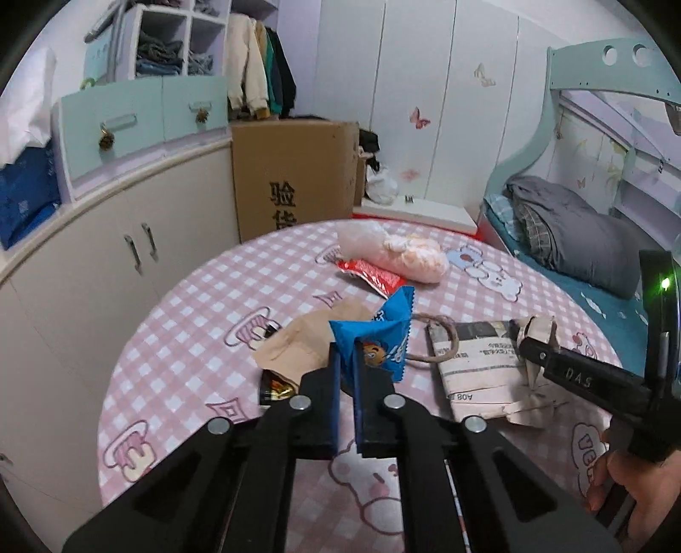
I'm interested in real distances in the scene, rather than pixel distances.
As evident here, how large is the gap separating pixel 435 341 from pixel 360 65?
155.3 centimetres

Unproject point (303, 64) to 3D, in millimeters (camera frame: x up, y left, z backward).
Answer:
(1230, 223, -1070)

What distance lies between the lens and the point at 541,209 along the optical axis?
93.0 cm

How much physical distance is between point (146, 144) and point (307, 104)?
39.28 inches

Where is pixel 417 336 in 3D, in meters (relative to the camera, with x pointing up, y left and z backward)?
(-0.046, -0.066, -0.222)

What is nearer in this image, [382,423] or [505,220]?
[382,423]

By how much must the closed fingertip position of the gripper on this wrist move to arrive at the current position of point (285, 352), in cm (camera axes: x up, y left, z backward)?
(-0.6, 3.4, -1.9)

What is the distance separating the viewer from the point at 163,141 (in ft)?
2.001

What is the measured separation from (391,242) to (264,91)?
1054 mm

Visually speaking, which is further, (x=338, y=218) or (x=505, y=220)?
(x=505, y=220)

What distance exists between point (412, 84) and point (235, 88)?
943mm

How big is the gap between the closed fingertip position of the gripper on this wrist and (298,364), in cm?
3.1

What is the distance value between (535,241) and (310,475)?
1194 millimetres

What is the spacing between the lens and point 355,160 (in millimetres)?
1010

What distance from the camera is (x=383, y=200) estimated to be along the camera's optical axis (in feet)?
4.429

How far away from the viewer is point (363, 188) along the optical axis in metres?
1.287

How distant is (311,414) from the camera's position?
0.241 ft

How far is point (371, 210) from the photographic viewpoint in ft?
4.239

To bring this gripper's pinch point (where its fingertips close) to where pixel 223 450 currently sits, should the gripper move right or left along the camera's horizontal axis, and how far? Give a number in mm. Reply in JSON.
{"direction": "left", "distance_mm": 31}

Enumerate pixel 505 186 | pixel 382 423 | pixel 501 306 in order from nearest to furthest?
pixel 382 423
pixel 501 306
pixel 505 186

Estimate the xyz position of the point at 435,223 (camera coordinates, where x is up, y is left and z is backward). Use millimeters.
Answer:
(317, -481, -1283)

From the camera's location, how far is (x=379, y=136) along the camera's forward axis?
1342mm

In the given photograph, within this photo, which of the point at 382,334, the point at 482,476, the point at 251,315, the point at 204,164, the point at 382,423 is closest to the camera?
the point at 482,476

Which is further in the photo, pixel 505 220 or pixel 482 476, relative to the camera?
pixel 505 220

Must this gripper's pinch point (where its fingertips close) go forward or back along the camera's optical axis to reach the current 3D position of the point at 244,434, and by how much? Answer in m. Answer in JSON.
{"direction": "back", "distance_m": 0.065}

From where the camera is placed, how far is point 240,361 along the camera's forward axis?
0.187 meters

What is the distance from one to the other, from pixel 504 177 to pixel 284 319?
64.30 inches
